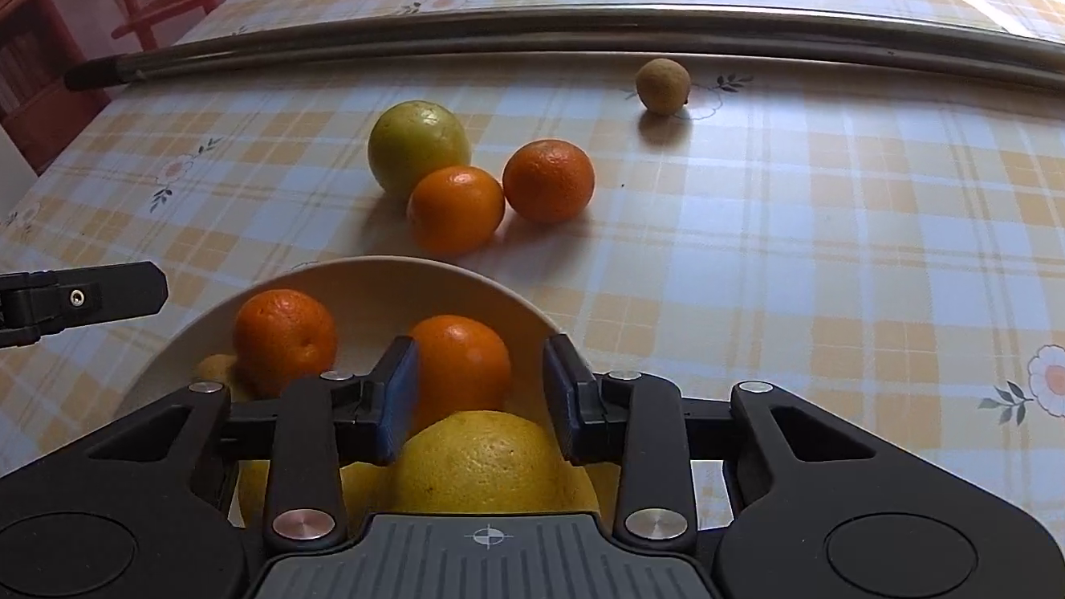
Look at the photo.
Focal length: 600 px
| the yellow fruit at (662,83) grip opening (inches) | 1 |
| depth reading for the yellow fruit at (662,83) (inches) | 11 |
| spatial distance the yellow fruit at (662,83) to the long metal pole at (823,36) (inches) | 4 |
